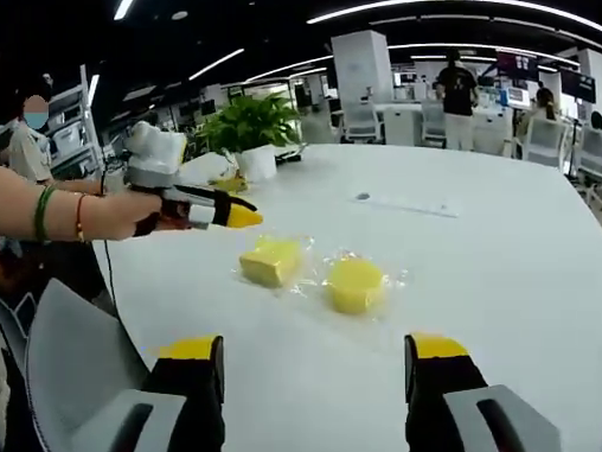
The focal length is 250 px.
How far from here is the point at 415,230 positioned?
0.458 metres

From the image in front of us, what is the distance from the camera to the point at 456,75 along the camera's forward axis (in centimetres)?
189.2

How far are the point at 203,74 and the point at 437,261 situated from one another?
681.5 cm

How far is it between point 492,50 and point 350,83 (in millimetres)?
3706

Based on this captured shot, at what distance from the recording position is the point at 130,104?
14.498 ft

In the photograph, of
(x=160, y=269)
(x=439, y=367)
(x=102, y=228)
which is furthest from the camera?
(x=160, y=269)

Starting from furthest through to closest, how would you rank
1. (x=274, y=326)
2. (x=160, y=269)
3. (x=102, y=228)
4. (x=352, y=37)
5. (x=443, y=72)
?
(x=352, y=37) → (x=443, y=72) → (x=160, y=269) → (x=274, y=326) → (x=102, y=228)

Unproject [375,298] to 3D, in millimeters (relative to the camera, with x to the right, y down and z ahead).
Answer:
(96, 95, 307)

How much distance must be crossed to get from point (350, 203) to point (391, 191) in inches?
4.93

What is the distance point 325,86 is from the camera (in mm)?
5363

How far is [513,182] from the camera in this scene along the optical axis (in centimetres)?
55.7

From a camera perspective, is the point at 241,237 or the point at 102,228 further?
the point at 241,237

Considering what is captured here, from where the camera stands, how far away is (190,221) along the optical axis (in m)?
0.288

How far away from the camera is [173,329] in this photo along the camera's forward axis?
1.127ft

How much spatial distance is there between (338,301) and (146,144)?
1.043 ft

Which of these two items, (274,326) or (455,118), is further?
(455,118)

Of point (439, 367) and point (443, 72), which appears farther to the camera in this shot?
point (443, 72)

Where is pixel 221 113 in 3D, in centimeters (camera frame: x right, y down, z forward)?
(-28.9, -40.1, 79.8)

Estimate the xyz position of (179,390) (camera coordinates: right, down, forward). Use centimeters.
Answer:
(-4.1, 5.4, 6.3)

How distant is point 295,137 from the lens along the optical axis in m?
0.900

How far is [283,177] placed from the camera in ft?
2.990

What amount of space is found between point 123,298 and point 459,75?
304.2cm

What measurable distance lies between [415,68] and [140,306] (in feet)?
21.822
